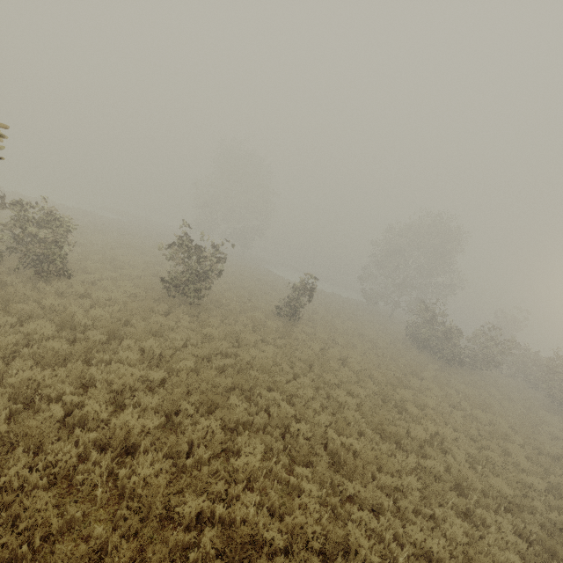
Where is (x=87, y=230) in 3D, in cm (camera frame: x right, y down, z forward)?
(-1540, -408, 2234)

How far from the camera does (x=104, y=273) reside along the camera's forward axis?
14531 millimetres

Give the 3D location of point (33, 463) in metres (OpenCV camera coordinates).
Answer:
(-3.83, 2.81, 4.36)

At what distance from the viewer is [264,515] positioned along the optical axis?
15.4 ft

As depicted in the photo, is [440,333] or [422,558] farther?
[440,333]

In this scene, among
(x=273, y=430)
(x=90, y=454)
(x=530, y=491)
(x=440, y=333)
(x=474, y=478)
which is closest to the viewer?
(x=90, y=454)

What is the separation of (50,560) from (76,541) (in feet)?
0.98

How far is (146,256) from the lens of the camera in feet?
71.8

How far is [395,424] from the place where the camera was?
9.74 metres

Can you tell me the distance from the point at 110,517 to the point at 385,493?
574 cm

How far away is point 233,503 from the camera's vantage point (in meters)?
4.82

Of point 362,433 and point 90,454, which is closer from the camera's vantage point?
point 90,454

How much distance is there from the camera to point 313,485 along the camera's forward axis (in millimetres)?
5594

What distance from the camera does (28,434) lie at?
4609 millimetres

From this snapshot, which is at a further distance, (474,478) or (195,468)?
(474,478)

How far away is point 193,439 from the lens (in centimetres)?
593

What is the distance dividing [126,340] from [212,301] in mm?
7988

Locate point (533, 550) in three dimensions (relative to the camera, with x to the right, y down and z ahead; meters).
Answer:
(5.67, 6.05, 6.33)

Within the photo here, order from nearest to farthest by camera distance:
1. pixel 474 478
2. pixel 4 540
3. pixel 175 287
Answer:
pixel 4 540, pixel 474 478, pixel 175 287

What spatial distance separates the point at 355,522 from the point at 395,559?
2.62 ft

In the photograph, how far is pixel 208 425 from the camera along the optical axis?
245 inches
